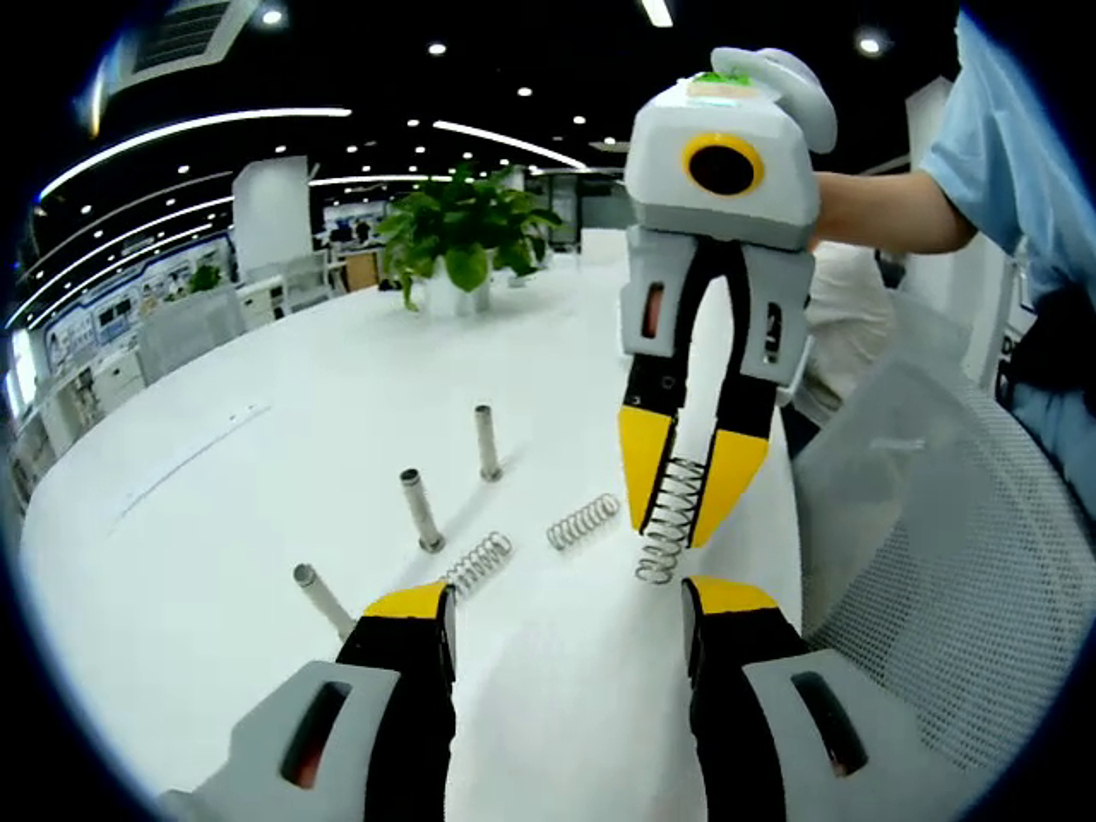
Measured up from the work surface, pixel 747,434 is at 116 mm.
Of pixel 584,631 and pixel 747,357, pixel 747,357 is higher.
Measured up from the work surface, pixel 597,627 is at 0 mm.
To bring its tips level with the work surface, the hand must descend 74 mm.
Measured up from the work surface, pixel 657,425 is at 111 mm.
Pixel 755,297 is 161 mm above the work surface.
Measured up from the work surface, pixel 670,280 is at 161 mm.
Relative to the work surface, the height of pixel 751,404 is 125 mm.
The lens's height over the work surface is 183 mm.
